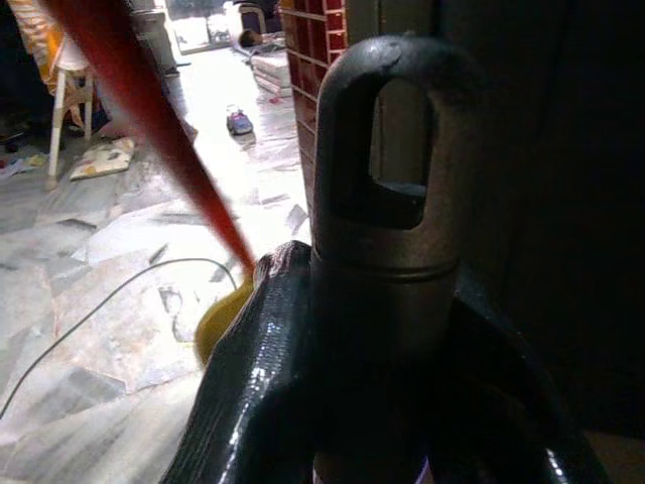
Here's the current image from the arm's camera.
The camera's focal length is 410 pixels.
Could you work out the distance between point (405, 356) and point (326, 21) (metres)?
about 0.447 metres
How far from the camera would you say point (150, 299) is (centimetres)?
about 120.7 centimetres
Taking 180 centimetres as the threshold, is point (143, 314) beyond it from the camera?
no
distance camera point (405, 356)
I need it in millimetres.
about 62 millimetres
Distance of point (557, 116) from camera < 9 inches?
no
